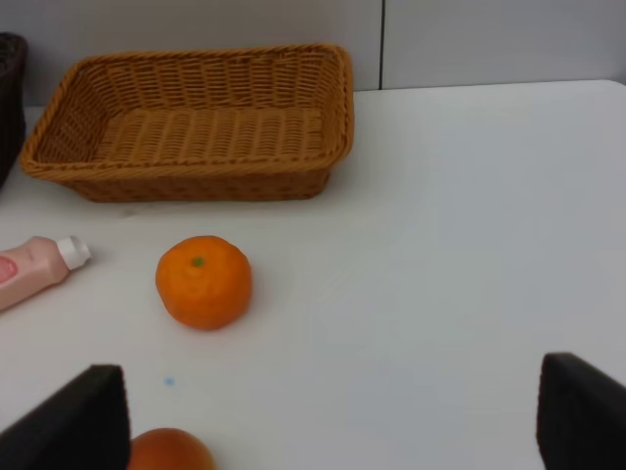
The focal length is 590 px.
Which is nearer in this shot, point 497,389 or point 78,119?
point 497,389

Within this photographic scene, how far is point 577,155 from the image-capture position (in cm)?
58.2

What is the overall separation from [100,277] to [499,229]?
1.139 feet

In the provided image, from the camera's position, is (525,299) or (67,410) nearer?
(67,410)

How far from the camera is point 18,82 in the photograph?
585mm

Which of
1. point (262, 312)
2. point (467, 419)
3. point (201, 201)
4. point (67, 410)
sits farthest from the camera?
point (201, 201)

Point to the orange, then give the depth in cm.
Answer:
[203,280], 42.1 cm

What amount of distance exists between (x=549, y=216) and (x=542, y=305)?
102 millimetres

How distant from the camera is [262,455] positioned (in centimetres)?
38.9

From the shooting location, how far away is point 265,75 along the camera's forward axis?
2.078 feet

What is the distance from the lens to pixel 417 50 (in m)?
0.643

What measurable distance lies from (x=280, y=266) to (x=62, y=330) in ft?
0.590

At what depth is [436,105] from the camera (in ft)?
2.154

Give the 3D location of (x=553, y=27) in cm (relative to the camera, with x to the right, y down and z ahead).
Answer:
(25.1, -22.1, 62.1)

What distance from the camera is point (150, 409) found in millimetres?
417

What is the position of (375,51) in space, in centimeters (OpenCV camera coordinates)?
(6.8, -20.4, 64.3)

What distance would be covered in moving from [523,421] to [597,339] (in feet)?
0.303

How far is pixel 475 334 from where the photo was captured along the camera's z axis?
17.47 inches
